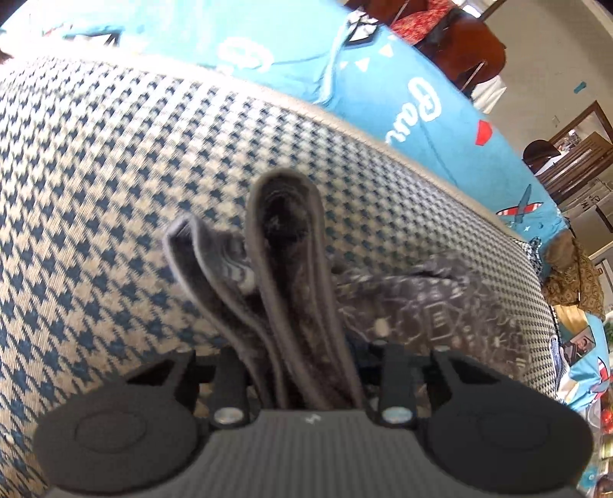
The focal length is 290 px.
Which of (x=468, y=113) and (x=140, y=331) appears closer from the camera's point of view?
(x=140, y=331)

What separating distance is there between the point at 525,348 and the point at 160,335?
1.524 ft

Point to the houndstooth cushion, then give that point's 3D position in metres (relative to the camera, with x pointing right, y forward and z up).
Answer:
(114, 184), at (-0.168, 0.193, 0.067)

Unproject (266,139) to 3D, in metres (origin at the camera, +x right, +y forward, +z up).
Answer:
(-0.054, 0.317, 0.148)

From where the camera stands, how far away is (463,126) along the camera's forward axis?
46.1 centimetres

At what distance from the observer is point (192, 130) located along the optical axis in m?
0.265

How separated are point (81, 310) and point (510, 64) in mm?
4258

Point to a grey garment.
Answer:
(283,268)

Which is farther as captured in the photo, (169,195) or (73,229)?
(169,195)

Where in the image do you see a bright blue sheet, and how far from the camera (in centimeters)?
(421, 107), 42.4 centimeters

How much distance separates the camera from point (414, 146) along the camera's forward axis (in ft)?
1.579

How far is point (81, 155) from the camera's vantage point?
0.182 metres

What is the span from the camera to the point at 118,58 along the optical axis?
24.3 cm

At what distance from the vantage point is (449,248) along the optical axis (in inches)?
16.83

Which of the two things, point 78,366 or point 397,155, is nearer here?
point 78,366

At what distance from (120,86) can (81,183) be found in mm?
162

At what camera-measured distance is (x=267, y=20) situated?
0.290 metres

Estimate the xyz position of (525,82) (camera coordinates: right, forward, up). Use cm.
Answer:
(268.5, 226.5, 227.1)

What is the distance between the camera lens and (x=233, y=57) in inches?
12.55

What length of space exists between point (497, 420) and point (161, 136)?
1.051 feet
